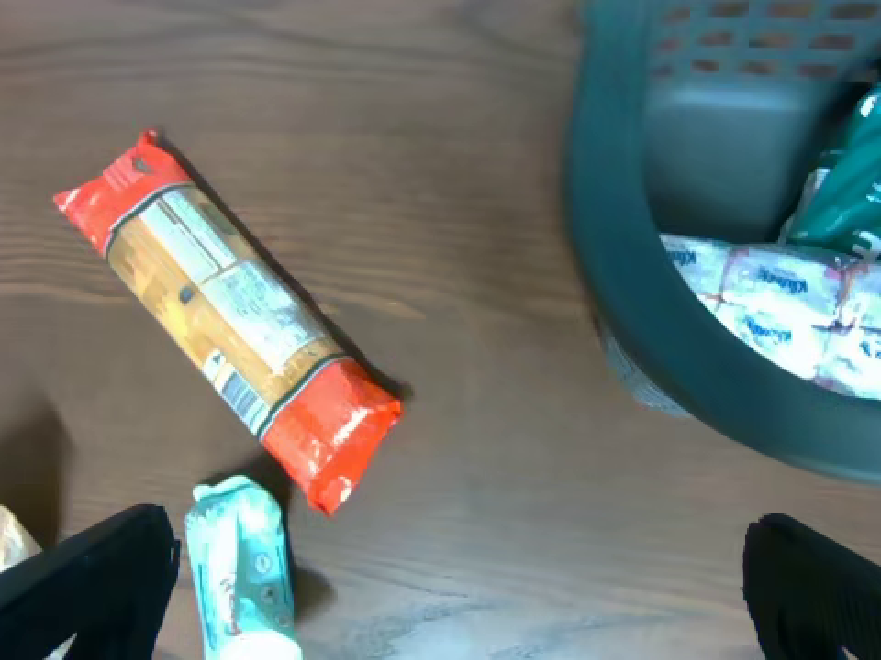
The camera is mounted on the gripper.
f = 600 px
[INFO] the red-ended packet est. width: 8.8 centimetres.
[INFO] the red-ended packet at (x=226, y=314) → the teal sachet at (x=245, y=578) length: 16.5 centimetres.
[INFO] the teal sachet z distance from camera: 34.9 centimetres.
